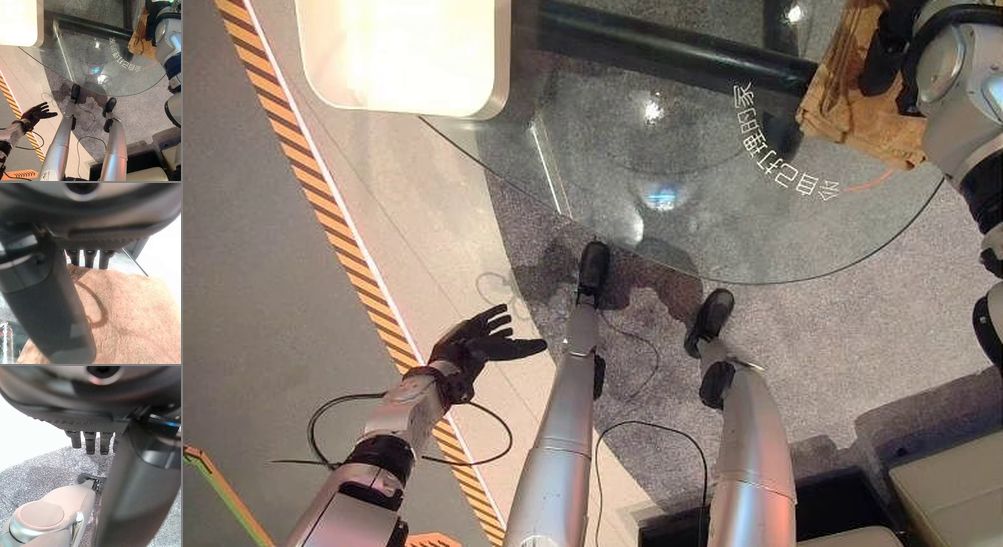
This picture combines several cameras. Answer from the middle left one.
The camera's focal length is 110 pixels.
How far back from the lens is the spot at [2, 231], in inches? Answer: Roughly 2.0 in.
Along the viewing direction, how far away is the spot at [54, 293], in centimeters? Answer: Roughly 5.8 cm.
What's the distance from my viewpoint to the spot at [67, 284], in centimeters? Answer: Roughly 6.6 cm.
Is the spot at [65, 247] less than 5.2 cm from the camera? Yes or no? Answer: No.
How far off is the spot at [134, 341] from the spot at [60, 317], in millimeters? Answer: Roughly 83 mm.
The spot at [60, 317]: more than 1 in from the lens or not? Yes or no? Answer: Yes.
